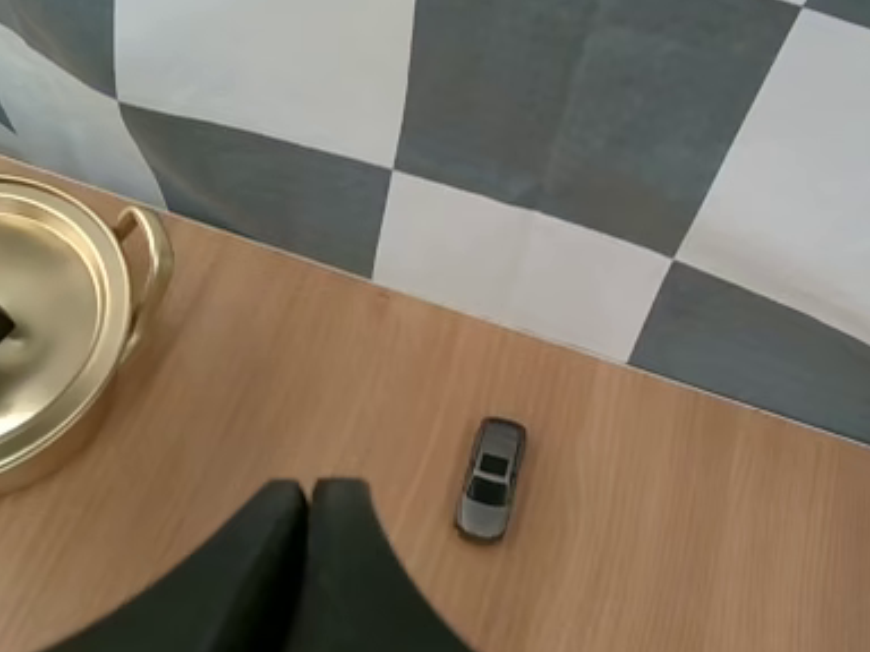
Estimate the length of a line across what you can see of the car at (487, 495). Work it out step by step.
Actual span ≈ 6.3 cm
Endpoints: (477, 539), (505, 420)
Span in pixels = √((505 − 477)² + (539 − 420)²) = 122 px
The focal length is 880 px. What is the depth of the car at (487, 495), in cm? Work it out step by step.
Distance = focal length × actual span / span in pixels = 880 × 6.3 / 122 = 45.4 cm
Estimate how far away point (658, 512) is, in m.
0.464
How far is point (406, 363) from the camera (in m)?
0.502
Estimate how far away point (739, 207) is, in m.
0.415
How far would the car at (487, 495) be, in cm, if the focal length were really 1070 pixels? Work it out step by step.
Distance = focal length × actual span / span in pixels = 1070 × 6.3 / 122 = 55.3 cm
